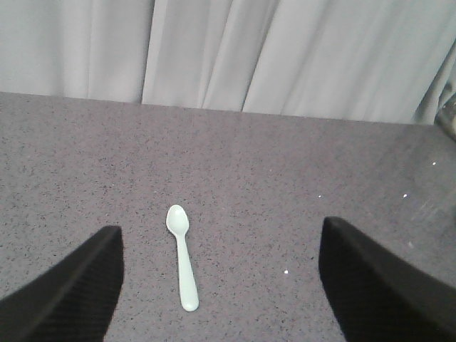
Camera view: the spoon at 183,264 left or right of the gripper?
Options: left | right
left
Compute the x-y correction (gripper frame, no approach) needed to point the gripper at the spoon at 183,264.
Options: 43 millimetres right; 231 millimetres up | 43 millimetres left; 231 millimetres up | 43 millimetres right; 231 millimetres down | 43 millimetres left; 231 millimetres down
43 millimetres left; 231 millimetres down
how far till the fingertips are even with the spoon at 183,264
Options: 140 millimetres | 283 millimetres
283 millimetres
